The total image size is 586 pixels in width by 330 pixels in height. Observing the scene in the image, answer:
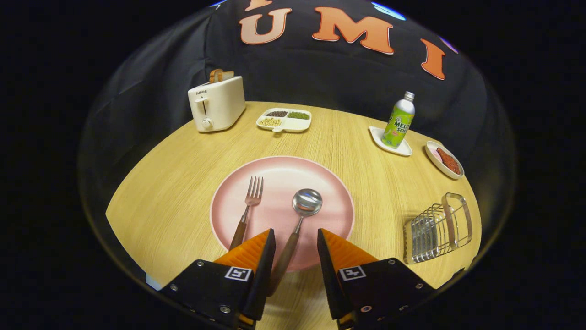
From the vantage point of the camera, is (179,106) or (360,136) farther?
(179,106)

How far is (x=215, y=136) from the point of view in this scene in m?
0.365

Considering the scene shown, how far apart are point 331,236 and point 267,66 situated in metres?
0.810

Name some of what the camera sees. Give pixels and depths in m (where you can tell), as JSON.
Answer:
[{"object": "soda bottle", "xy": [399, 120], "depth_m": 0.305}, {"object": "white toaster", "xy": [215, 105], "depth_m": 0.320}, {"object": "divided snack tray", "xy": [285, 120], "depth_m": 0.419}, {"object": "wire cutlery holder", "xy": [437, 229]}, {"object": "small dish", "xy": [443, 159]}, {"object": "spoon", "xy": [301, 211], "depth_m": 0.206}]

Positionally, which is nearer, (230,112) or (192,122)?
(230,112)

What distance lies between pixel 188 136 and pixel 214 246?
39.0 cm

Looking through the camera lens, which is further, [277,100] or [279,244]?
[277,100]

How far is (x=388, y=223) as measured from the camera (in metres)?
0.203

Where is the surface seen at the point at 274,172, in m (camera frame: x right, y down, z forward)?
(-0.039, 0.003, 0.266)

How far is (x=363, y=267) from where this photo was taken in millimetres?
64

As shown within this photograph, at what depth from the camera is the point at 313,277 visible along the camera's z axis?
0.144 m

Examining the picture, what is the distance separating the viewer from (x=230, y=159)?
29.9 centimetres

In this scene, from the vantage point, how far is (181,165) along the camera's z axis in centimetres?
27.2

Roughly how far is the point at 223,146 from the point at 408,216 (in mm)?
436

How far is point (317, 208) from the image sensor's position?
0.207m

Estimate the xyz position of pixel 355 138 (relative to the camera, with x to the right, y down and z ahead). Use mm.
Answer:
(169, -109, 402)

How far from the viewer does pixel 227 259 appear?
0.082 metres

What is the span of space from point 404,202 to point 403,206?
11mm
